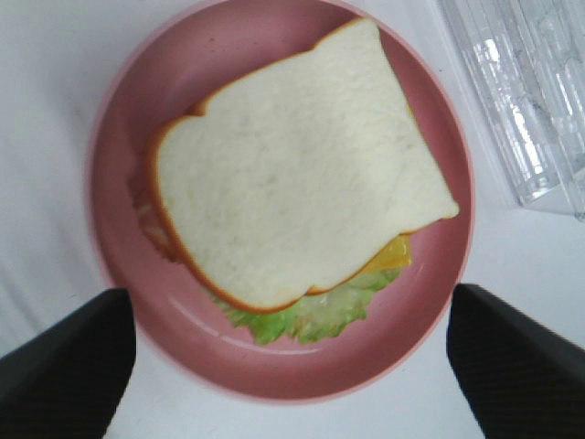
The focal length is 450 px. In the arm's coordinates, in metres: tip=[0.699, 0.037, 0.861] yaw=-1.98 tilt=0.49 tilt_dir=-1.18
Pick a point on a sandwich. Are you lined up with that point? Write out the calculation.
Sandwich: at (293, 183)
Going straight down, the gripper lands at: (226, 270)
Error right in the image ≈ 0.028 m
Error up in the image ≈ 0.037 m
Image right, in the arm's axes = (cos(yaw), sin(yaw)) = (cos(-1.98), sin(-1.98)) = (-0.398, -0.917)
Image up, in the arm's axes = (-sin(yaw), cos(yaw)) = (0.917, -0.398)
Move = error right × image right + error up × image up = 0.028 × (-0.398, -0.917) + 0.037 × (0.917, -0.398) = (0.023, -0.040) m
New position = tip + move = (0.699, 0.037) + (0.023, -0.040) = (0.722, -0.003) m
Length of the move = √(0.023² + (-0.040)²) = 0.046 m
Lined up (within 0.02 m)? 0.046 ≥ 0.02, so no
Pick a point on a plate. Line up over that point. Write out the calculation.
Plate: at (218, 41)
Going straight down, the gripper lands at: (226, 270)
Error right in the image ≈ 0.004 m
Error up in the image ≈ 0.107 m
Image right, in the arm's axes = (cos(yaw), sin(yaw)) = (cos(-1.98), sin(-1.98)) = (-0.398, -0.917)
Image up, in the arm's axes = (-sin(yaw), cos(yaw)) = (0.917, -0.398)
Move = error right × image right + error up × image up = 0.004 × (-0.398, -0.917) + 0.107 × (0.917, -0.398) = (0.097, -0.046) m
New position = tip + move = (0.699, 0.037) + (0.097, -0.046) = (0.796, -0.009) m
Length of the move = √(0.097² + (-0.046)²) = 0.107 m
Lined up already (within 0.02 m)? 0.107 ≥ 0.02, so no
